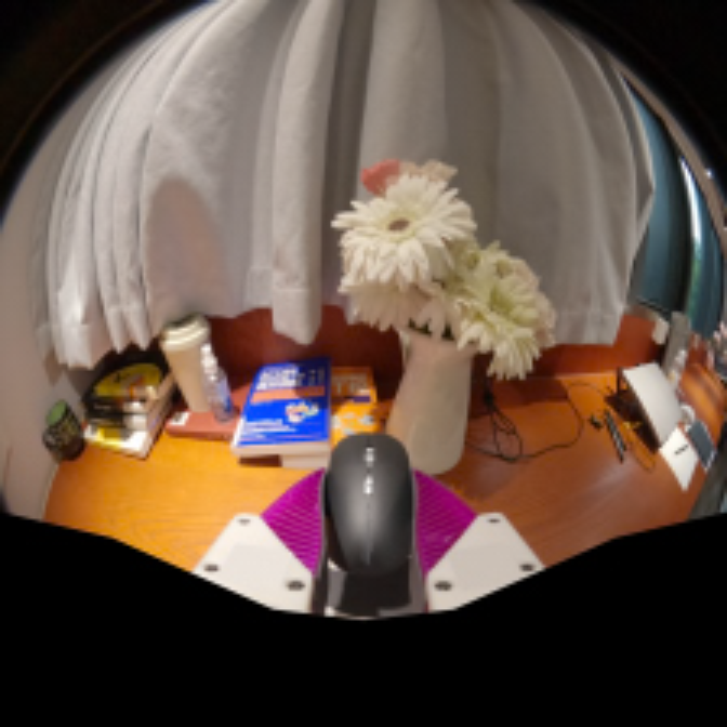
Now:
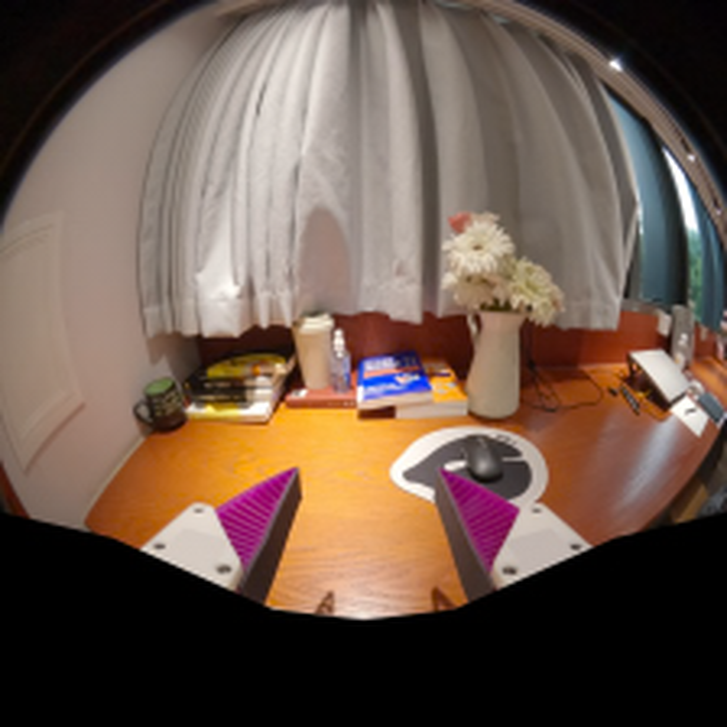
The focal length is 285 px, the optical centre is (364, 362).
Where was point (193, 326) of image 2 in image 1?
[62, 352]
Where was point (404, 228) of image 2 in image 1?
[282, 192]
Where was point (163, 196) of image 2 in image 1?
[50, 198]
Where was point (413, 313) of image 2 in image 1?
[297, 328]
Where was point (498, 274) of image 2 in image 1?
[431, 281]
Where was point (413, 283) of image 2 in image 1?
[295, 283]
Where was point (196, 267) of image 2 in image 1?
[57, 285]
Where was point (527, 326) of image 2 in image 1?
hidden
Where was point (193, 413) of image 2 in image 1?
[88, 439]
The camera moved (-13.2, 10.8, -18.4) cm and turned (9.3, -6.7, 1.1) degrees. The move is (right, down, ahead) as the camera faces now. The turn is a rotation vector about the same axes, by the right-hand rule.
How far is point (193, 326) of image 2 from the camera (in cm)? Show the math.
Same point in image 1: (62, 352)
Lens distortion: too large to triangulate
Depth ~ 47.9 cm
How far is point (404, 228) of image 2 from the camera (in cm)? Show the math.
Same point in image 1: (282, 192)
Lens distortion: too large to triangulate
Depth ~ 47.9 cm
